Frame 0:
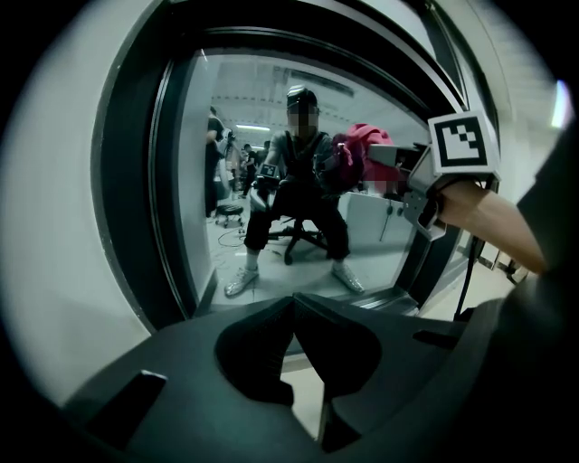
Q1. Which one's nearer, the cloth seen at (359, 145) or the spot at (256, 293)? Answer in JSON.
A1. {"result": "cloth seen at (359, 145)"}

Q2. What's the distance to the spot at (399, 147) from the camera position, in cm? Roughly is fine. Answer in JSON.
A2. {"result_cm": 13}

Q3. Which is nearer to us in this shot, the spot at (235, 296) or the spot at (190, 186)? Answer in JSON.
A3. {"result": "spot at (190, 186)"}

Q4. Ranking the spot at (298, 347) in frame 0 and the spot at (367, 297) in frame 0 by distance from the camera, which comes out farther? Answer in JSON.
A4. {"result": "spot at (367, 297) in frame 0"}

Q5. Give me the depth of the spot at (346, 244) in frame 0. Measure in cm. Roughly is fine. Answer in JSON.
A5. {"result_cm": 81}

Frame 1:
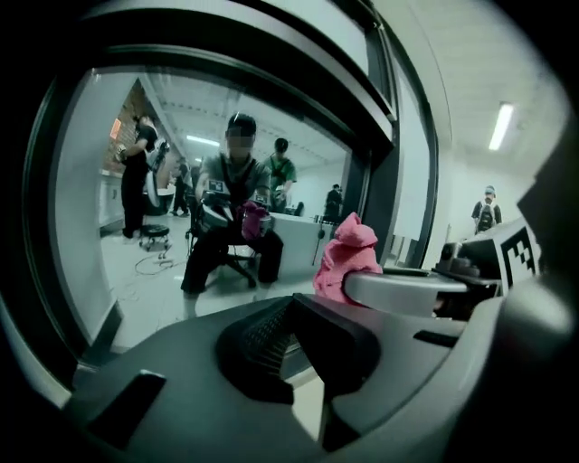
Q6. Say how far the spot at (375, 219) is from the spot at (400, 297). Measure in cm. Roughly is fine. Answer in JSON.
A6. {"result_cm": 36}

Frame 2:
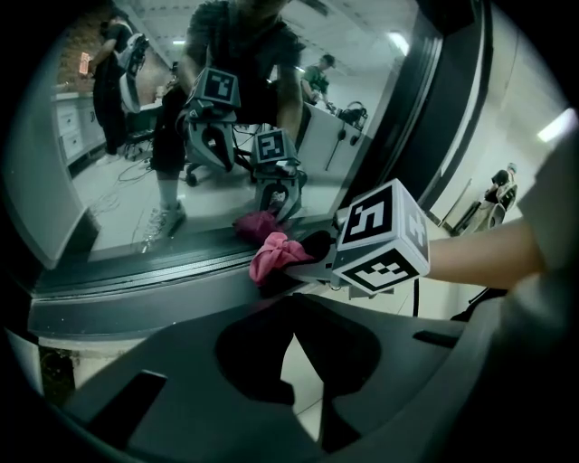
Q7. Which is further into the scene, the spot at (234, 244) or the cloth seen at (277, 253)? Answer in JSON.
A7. {"result": "spot at (234, 244)"}

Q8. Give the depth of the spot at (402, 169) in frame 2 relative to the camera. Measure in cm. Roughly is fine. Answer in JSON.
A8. {"result_cm": 25}

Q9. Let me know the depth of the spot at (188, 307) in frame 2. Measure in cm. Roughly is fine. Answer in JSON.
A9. {"result_cm": 15}

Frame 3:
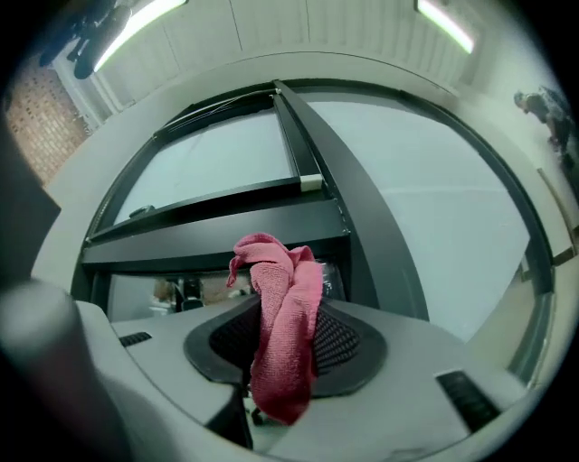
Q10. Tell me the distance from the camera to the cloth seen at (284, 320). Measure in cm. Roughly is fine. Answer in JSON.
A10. {"result_cm": 9}

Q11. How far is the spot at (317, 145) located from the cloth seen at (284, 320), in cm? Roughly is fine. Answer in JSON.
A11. {"result_cm": 25}

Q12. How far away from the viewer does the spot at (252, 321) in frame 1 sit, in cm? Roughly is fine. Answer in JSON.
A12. {"result_cm": 6}

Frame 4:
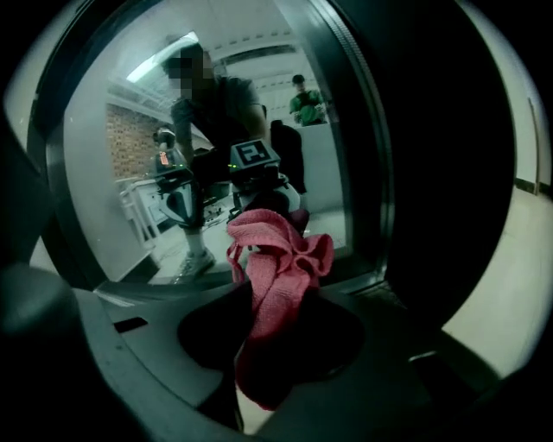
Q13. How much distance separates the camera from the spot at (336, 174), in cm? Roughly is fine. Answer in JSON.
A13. {"result_cm": 77}

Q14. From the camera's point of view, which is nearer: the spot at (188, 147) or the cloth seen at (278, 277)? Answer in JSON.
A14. {"result": "cloth seen at (278, 277)"}

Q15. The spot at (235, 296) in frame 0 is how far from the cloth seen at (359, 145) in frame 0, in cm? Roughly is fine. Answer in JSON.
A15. {"result_cm": 76}

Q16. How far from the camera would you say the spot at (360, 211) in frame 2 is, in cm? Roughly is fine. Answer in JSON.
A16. {"result_cm": 12}

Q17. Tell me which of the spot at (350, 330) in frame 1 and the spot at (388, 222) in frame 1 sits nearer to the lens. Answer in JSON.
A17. {"result": "spot at (350, 330) in frame 1"}

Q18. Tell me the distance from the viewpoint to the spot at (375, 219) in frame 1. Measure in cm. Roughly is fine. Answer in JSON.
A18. {"result_cm": 38}

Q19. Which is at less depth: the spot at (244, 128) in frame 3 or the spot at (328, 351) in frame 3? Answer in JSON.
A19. {"result": "spot at (328, 351) in frame 3"}

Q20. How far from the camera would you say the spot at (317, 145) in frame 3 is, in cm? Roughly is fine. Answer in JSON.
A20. {"result_cm": 21}

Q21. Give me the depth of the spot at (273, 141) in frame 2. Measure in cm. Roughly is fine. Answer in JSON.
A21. {"result_cm": 23}

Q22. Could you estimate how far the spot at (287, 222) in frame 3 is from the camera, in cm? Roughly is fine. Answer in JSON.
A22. {"result_cm": 17}

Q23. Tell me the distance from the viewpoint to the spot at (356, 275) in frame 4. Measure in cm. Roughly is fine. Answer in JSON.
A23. {"result_cm": 14}

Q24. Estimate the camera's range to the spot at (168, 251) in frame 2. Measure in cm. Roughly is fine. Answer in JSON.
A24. {"result_cm": 19}

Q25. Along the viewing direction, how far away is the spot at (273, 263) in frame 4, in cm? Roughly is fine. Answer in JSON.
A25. {"result_cm": 9}

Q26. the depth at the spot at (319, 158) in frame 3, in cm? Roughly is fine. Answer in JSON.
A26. {"result_cm": 20}

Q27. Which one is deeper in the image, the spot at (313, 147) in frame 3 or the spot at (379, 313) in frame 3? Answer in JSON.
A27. {"result": "spot at (313, 147) in frame 3"}

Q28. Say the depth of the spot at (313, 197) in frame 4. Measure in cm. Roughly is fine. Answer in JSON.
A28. {"result_cm": 82}

